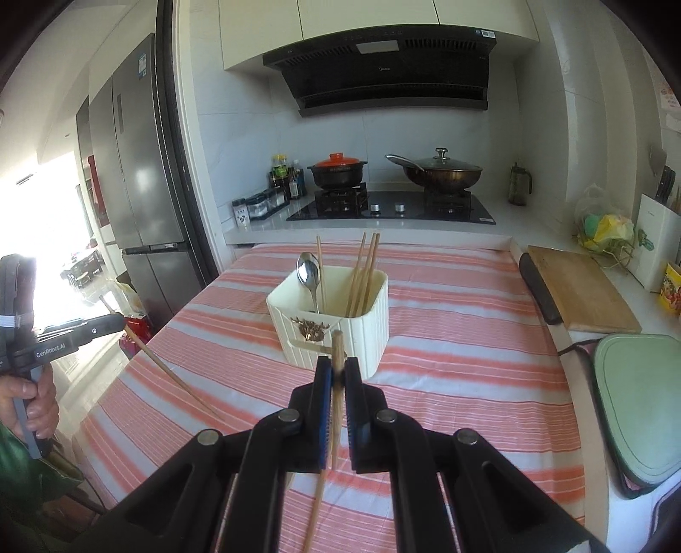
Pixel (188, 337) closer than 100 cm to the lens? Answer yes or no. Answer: Yes
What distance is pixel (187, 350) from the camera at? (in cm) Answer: The depth is 47.7 cm.
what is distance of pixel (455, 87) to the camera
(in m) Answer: 0.743 m from the camera.
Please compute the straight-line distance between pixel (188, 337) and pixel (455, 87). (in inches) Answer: Somewhere around 50.6 in.
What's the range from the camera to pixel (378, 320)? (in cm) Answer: About 36.1 cm from the camera.
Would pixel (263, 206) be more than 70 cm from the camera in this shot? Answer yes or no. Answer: Yes
